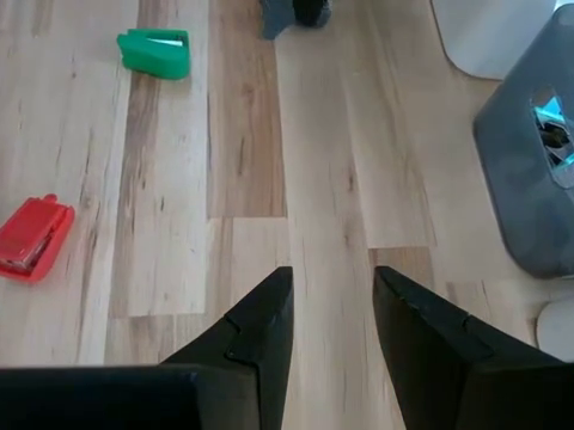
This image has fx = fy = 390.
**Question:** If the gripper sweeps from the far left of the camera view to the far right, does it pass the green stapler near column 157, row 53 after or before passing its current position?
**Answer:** before

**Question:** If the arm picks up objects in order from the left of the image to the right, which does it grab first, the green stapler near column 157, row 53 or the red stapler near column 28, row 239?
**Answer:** the red stapler

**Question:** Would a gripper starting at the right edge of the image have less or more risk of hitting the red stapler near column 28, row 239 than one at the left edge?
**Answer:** less

